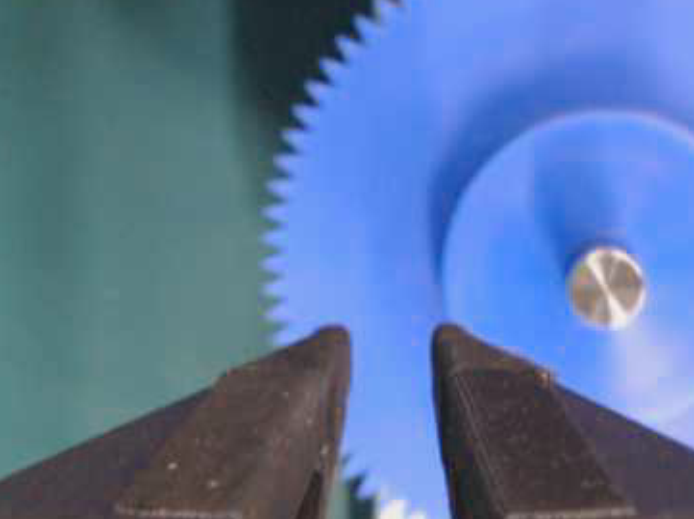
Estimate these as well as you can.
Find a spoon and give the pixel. I don't see a spoon.
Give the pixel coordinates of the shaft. [606, 287]
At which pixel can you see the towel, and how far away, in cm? I can't spot any towel.
